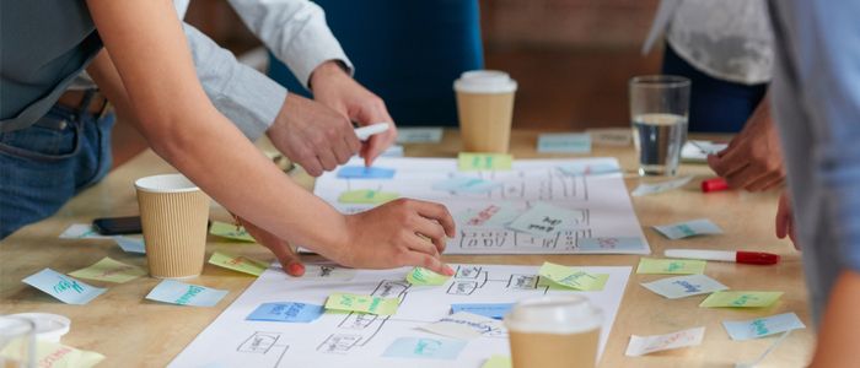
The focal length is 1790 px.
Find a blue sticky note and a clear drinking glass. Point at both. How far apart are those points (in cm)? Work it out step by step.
Blue sticky note: at (762, 326), depth ≈ 176.5 cm
Clear drinking glass: at (659, 122), depth ≈ 241.6 cm
Offset in the image plane ≈ 22.6 cm
Depth offset = 241.6 − 176.5 = 65.1 cm
Distance = √(offset in the image plane² + depth offset²) = √(22.6² + 65.1²) = 68.9 cm
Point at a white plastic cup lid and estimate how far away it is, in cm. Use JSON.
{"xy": [554, 315], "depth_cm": 148.2}
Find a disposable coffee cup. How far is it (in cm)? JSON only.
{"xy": [173, 225], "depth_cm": 194.1}
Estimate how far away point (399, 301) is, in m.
1.850
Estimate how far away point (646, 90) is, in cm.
243.1
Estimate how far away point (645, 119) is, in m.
2.430
